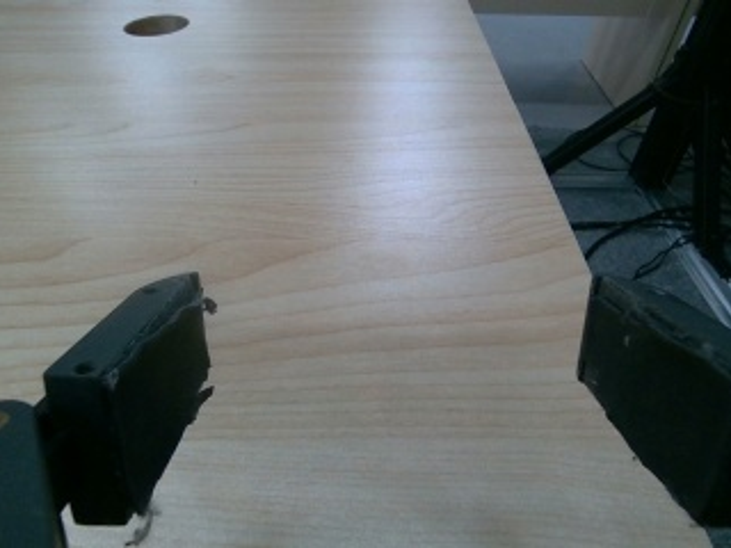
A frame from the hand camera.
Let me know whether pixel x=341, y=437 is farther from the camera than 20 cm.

No

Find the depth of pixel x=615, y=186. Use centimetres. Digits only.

136.4

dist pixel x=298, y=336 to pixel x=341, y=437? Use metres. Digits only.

0.038

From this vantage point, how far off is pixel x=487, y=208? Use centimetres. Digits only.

21.3

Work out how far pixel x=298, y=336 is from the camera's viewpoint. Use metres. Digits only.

0.162

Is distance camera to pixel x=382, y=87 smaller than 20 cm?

No

